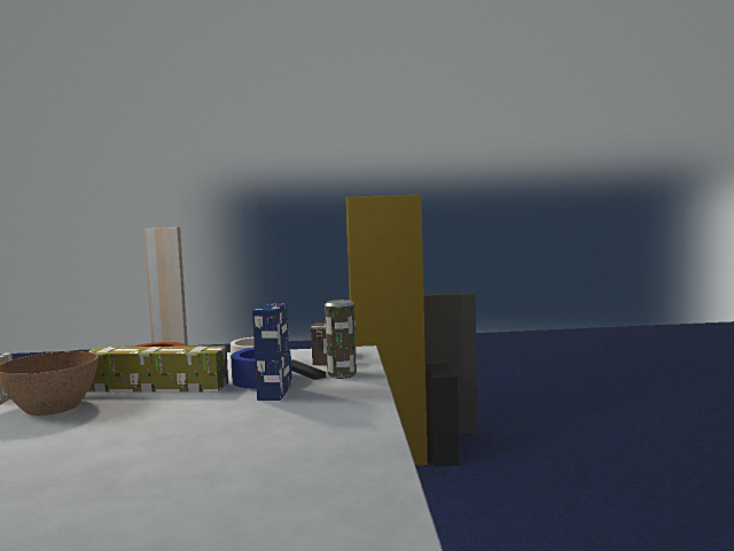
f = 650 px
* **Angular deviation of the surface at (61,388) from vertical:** 22 deg
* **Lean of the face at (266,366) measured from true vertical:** 0 deg
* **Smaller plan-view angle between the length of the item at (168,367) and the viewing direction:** 83 deg
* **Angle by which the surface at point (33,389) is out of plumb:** 20 deg
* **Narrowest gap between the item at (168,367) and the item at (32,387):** 1 cm
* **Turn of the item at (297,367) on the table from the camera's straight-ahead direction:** 35 deg
